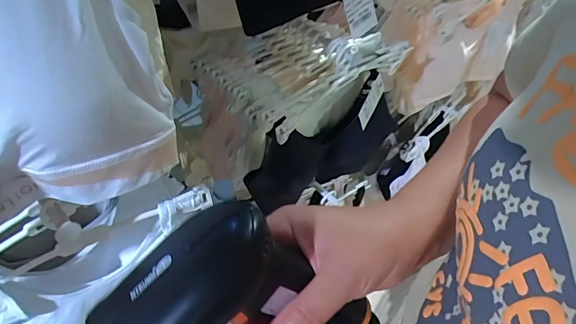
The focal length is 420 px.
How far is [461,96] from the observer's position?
1086 millimetres

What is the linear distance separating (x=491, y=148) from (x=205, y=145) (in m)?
0.634

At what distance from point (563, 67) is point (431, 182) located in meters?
0.124

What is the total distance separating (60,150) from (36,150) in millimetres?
15

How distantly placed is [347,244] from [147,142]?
0.626 ft

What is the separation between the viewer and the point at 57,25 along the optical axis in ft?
0.831

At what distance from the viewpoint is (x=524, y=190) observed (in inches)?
7.71

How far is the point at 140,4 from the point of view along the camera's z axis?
0.335 meters

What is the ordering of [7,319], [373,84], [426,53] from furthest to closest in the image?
1. [426,53]
2. [373,84]
3. [7,319]

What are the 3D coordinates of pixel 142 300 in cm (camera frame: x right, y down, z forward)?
(-6.9, 6.6, 19.8)

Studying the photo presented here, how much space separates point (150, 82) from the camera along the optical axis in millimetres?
320

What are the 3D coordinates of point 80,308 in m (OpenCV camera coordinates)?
(-0.237, 0.168, 0.476)

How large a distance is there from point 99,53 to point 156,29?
106 mm

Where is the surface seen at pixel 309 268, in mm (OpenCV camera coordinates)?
(12, 61, 241)

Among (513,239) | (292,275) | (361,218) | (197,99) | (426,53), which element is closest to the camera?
(513,239)

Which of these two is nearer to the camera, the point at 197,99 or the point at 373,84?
the point at 373,84

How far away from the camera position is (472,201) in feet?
0.751

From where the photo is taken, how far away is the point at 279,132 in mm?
586

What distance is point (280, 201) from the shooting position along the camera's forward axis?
2.239 ft

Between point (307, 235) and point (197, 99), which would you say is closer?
point (307, 235)

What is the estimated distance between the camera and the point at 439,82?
922mm

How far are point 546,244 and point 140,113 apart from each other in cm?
27.4

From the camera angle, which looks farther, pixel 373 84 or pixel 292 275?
pixel 373 84
